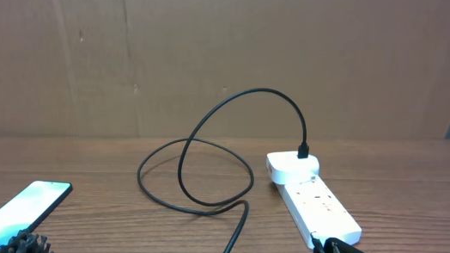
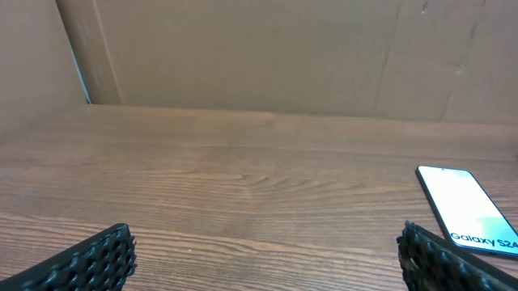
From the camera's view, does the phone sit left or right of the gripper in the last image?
right

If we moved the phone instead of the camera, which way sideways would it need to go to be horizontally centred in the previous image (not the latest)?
right

